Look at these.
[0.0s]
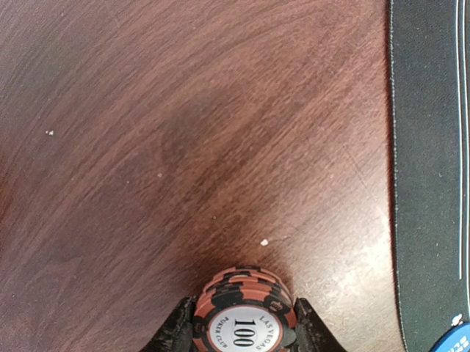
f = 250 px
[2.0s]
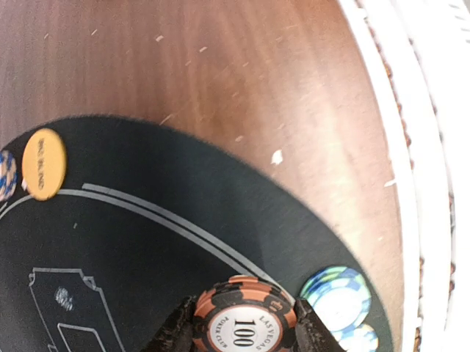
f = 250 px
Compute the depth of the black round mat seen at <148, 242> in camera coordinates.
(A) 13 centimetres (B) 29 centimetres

(A) 13 centimetres

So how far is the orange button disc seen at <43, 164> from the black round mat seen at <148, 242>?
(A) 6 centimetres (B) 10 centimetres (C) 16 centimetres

(B) 10 centimetres

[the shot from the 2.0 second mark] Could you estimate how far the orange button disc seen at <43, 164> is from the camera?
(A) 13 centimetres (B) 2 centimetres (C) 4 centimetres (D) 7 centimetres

(A) 13 centimetres

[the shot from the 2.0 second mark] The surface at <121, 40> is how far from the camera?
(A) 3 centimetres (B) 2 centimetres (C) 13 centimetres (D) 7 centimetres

(C) 13 centimetres

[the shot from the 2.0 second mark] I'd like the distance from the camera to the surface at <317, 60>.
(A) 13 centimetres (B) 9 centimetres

(A) 13 centimetres

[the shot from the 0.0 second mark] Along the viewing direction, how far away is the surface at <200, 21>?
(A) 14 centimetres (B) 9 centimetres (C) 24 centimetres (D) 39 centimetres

(B) 9 centimetres

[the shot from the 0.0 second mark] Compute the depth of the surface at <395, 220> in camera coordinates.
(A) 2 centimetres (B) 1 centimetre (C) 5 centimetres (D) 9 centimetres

(D) 9 centimetres

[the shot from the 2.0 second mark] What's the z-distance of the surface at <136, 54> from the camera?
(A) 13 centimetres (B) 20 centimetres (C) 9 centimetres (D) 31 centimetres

(A) 13 centimetres

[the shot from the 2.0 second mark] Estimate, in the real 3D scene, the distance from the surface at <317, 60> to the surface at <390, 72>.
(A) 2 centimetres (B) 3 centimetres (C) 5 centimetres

(C) 5 centimetres

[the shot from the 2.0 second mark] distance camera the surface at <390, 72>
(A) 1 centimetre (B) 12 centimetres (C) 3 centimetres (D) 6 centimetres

(B) 12 centimetres

